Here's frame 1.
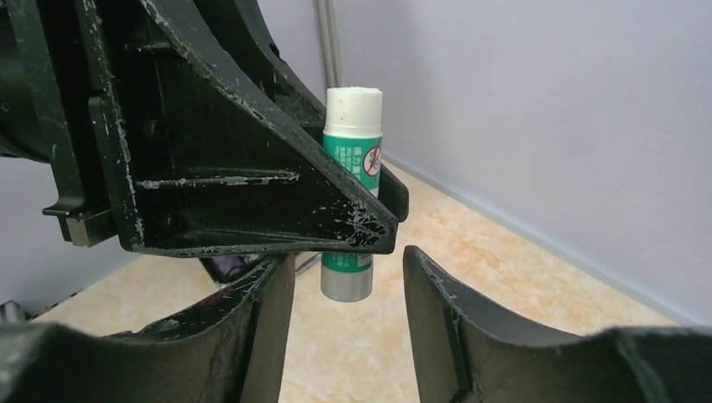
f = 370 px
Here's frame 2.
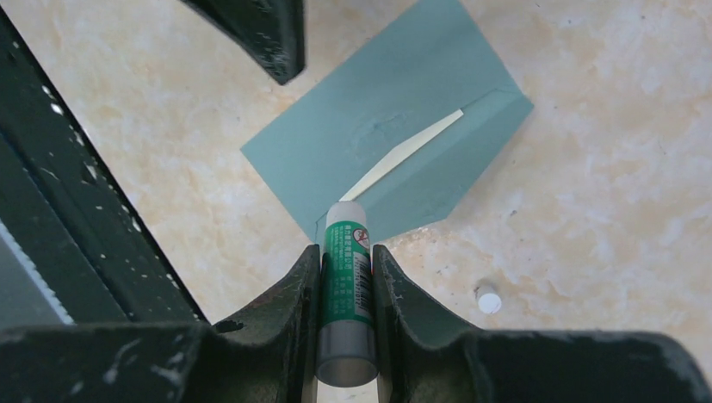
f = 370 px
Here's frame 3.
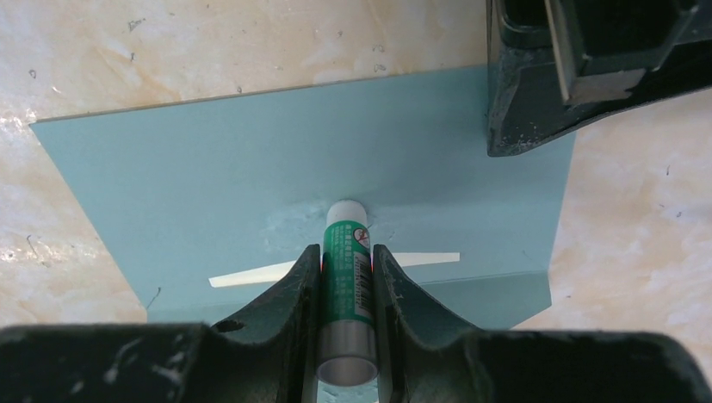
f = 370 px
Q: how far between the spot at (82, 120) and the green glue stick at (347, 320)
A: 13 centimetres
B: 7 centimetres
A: A
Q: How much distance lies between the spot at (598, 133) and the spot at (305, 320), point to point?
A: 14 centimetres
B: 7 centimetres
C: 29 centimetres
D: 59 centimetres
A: A
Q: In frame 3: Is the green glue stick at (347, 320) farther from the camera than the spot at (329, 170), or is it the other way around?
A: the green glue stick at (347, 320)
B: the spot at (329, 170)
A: B
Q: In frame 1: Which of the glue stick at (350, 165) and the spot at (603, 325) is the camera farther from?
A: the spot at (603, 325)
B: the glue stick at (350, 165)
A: A
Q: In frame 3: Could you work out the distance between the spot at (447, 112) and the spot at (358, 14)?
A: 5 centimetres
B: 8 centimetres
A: A
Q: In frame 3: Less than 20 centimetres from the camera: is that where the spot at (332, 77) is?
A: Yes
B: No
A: A
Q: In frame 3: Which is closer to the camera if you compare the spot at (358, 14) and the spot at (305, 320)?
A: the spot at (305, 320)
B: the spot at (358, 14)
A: A
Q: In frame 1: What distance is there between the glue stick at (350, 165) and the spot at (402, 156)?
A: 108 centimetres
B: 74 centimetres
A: B
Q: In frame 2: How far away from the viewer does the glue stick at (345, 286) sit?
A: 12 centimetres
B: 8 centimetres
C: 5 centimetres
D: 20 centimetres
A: A
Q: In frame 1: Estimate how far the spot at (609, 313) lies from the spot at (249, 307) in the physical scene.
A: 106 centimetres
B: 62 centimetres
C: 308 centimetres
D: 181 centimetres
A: B
